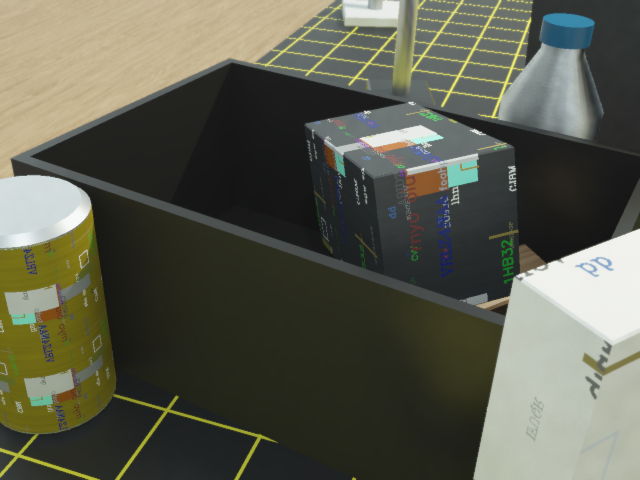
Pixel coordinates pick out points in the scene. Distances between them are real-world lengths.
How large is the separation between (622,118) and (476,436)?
32.5cm

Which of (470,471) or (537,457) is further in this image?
(470,471)

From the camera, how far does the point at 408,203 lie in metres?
0.353

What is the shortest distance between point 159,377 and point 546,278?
263 mm

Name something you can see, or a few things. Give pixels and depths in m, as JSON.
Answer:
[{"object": "box", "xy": [418, 200], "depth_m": 0.353}]

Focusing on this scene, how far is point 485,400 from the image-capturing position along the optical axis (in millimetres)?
317

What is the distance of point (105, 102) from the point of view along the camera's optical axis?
118.67 inches

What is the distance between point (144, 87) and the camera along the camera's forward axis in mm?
3166

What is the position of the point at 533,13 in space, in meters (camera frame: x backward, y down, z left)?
(-0.550, -0.163, -0.154)

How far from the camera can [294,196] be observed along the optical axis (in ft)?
1.885

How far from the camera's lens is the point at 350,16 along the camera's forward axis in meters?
1.043

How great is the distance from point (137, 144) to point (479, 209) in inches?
9.05

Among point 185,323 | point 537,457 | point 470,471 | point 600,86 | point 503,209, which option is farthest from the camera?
point 600,86

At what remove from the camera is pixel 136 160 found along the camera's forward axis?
48.6 cm

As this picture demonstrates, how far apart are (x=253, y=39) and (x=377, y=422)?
359.4 cm

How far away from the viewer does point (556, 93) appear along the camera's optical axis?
1.510 ft

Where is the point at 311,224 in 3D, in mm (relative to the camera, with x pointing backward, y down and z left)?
(-579, -12, 6)

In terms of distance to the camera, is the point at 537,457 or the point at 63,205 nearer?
the point at 537,457
